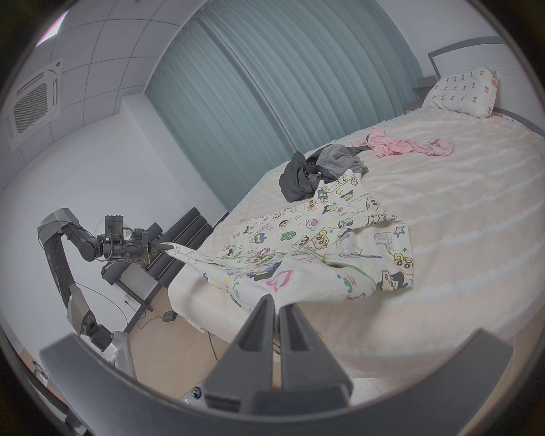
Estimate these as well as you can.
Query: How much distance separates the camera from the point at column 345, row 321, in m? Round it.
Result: 0.17m.
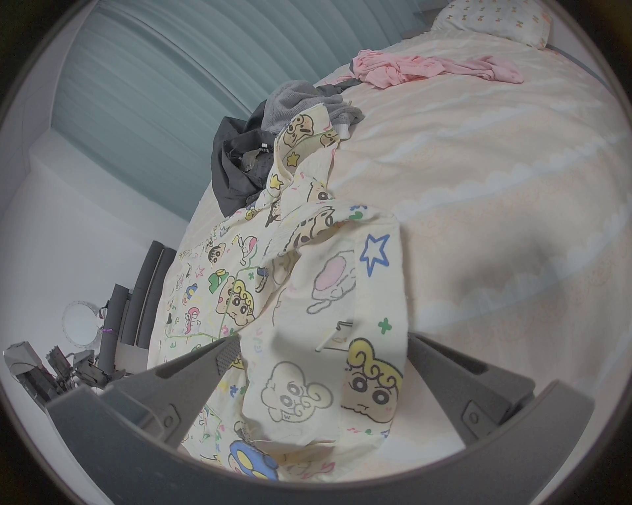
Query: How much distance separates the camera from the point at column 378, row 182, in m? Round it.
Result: 0.14m.
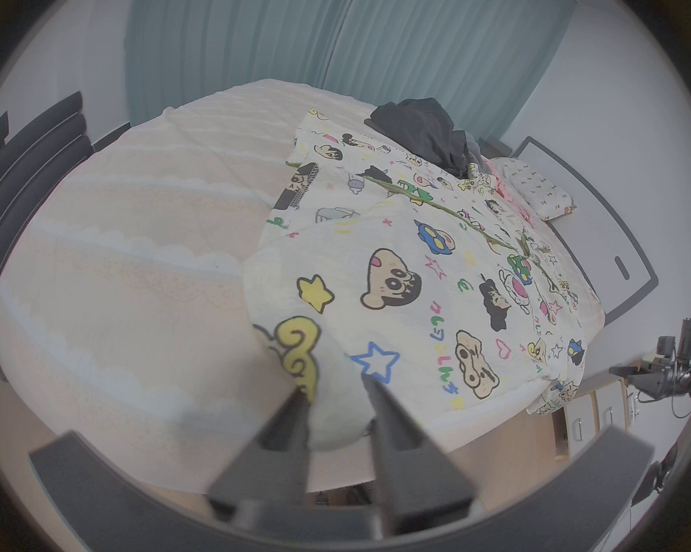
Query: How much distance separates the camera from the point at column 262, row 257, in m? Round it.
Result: 0.11m.
